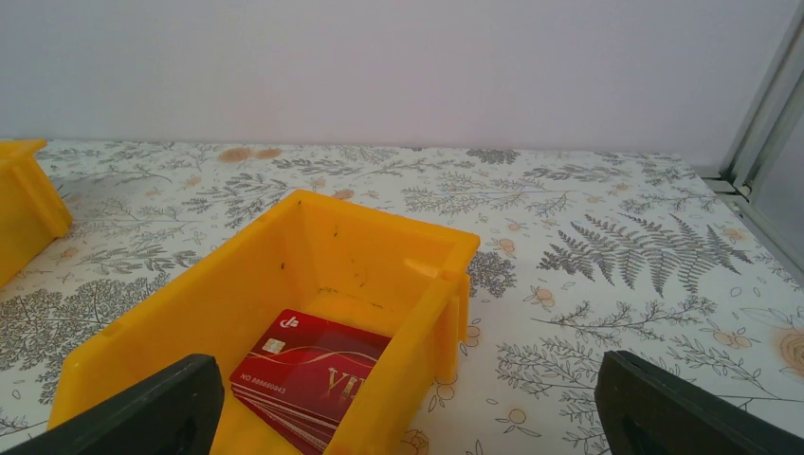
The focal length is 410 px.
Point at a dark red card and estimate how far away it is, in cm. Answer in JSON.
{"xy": [297, 379], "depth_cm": 21.1}
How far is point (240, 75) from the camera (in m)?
0.463
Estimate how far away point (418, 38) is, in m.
0.413
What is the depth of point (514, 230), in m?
0.340
